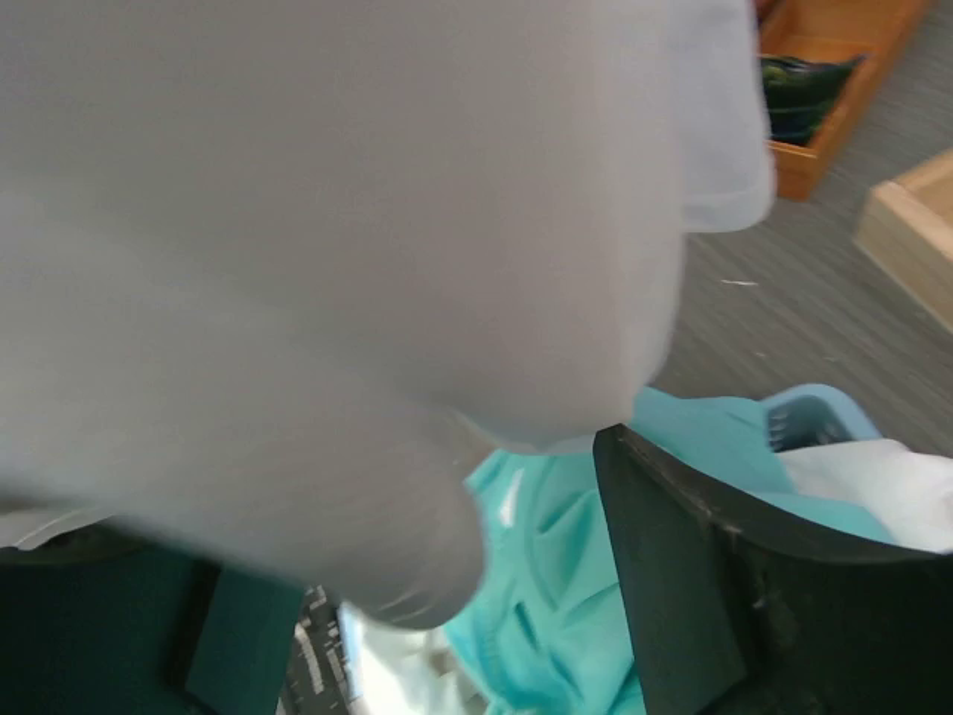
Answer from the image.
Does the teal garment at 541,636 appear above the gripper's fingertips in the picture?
No.
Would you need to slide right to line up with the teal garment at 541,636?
Yes.
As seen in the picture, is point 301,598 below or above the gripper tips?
Below.
